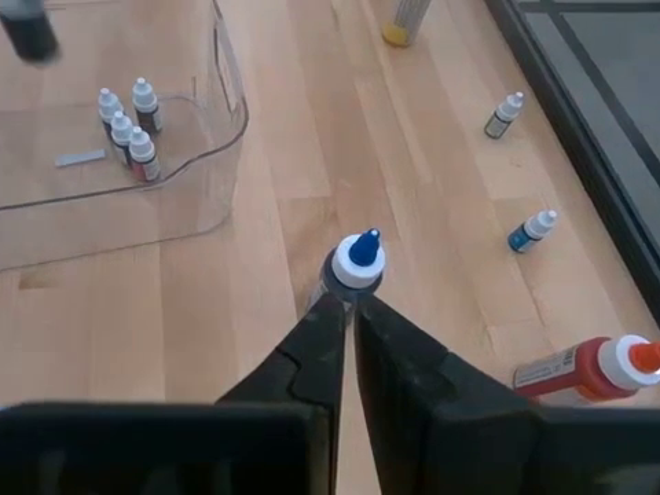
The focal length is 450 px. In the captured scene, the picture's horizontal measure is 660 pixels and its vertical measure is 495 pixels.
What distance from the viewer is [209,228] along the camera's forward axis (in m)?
0.328

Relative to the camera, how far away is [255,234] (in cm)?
33.4

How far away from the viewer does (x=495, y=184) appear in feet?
1.307

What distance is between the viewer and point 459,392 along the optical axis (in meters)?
0.062

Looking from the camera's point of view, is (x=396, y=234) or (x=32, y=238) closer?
(x=32, y=238)

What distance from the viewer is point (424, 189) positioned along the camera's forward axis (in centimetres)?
38.3

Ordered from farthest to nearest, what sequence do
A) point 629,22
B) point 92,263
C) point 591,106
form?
1. point 629,22
2. point 591,106
3. point 92,263

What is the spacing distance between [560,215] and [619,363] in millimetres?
179

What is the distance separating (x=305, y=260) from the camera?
331mm

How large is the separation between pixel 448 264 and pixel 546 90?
0.779 feet

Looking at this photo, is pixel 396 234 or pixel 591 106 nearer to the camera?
pixel 396 234

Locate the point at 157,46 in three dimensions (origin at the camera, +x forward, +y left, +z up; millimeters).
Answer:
(411, 163, 190)

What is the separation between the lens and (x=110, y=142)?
351 millimetres

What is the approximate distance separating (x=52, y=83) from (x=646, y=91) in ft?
7.072

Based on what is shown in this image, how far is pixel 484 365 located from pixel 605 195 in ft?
0.661

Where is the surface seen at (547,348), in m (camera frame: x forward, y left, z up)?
(0.330, -0.157, -0.073)

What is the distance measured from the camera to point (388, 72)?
44.7 cm
